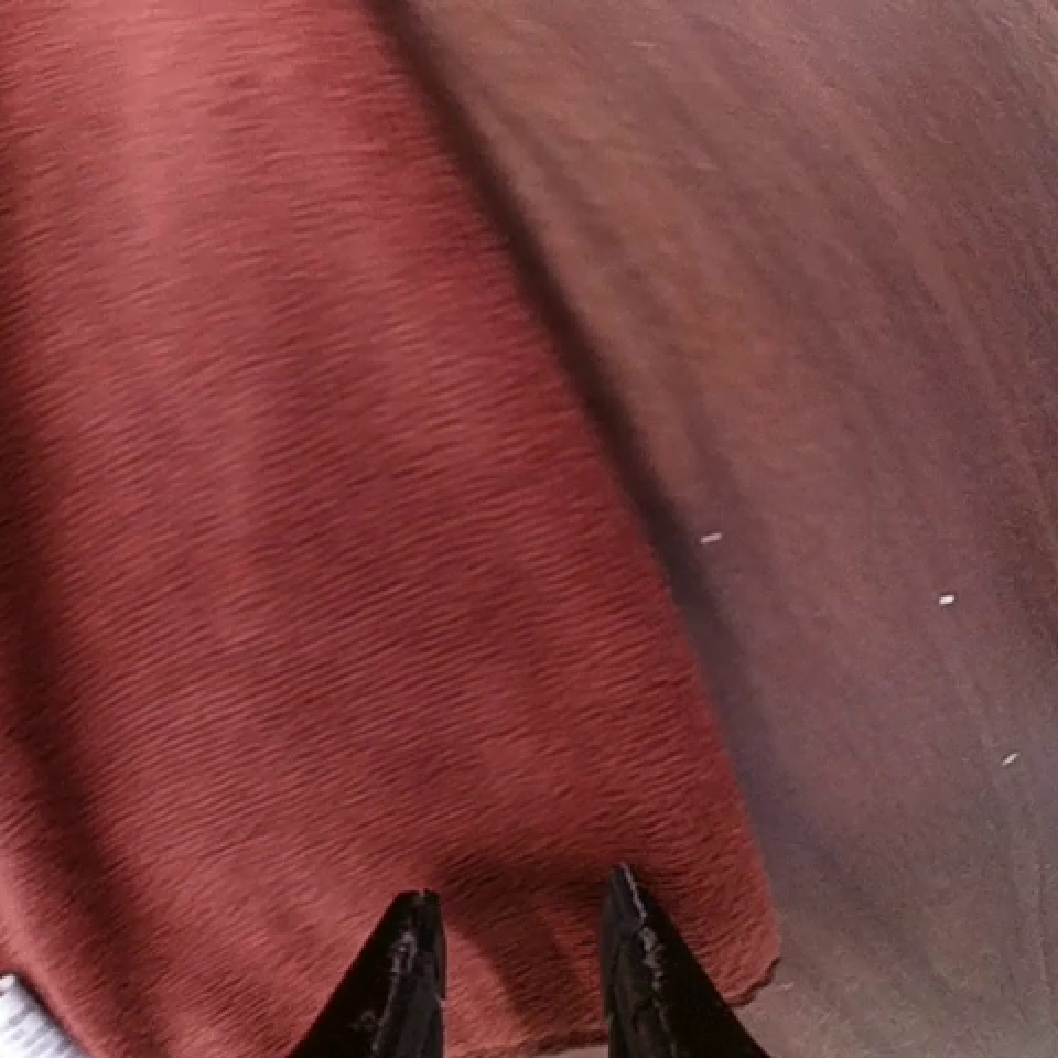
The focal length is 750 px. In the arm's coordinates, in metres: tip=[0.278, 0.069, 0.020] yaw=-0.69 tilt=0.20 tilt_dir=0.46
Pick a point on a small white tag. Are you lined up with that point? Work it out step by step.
Small white tag: at (5, 1023)
Where the gripper would land: (521, 895)
Error right in the picture ≈ -0.100 m
Error up in the picture ≈ -0.038 m
Picture right, in the arm's axes = (cos(yaw), sin(yaw)) = (cos(-0.69), sin(-0.69)) = (0.771, -0.637)
Picture up, in the arm's axes = (-sin(yaw), cos(yaw)) = (0.637, 0.771)
Move = error right × picture right + error up × picture up = -0.100 × (0.771, -0.637) + (-0.038) × (0.637, 0.771) = (-0.101, 0.034) m
New position = tip + move = (0.278, 0.069) + (-0.101, 0.034) = (0.177, 0.103) m
Distance to move = √((-0.101)² + 0.034²) = 0.107 m
Lined up (within 0.02 m)? 0.107 ≥ 0.02, so no
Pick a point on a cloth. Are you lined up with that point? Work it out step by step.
Cloth: at (234, 611)
Where the gripper would land: (521, 895)
Error right in the picture ≈ -0.035 m
Error up in the picture ≈ 0.045 m
Picture right, in the arm's axes = (cos(yaw), sin(yaw)) = (cos(-0.69), sin(-0.69)) = (0.771, -0.637)
Picture up, in the arm's axes = (-sin(yaw), cos(yaw)) = (0.637, 0.771)
Move = error right × picture right + error up × picture up = -0.035 × (0.771, -0.637) + 0.045 × (0.637, 0.771) = (0.002, 0.057) m
New position = tip + move = (0.278, 0.069) + (0.002, 0.057) = (0.280, 0.126) m
Distance to move = √(0.002² + 0.057²) = 0.057 m
Lined up (within 0.02 m)? 0.057 ≥ 0.02, so no
